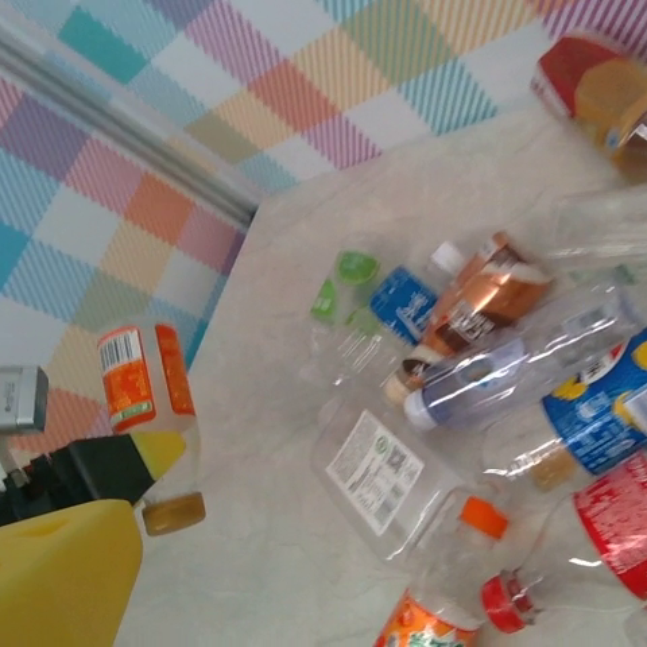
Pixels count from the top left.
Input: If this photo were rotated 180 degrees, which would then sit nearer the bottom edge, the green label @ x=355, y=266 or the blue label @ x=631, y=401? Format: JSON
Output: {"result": "the green label"}
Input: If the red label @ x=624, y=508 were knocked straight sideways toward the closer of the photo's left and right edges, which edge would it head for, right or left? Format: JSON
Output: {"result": "right"}
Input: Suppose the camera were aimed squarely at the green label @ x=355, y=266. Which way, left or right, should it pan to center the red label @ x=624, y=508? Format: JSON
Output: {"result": "right"}
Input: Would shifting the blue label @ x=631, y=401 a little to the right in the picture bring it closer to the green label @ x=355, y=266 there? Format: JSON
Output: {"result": "no"}
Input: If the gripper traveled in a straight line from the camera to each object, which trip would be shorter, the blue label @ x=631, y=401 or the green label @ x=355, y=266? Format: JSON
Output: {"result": "the blue label"}
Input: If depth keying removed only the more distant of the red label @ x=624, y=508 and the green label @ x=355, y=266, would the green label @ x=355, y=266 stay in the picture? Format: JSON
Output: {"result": "no"}
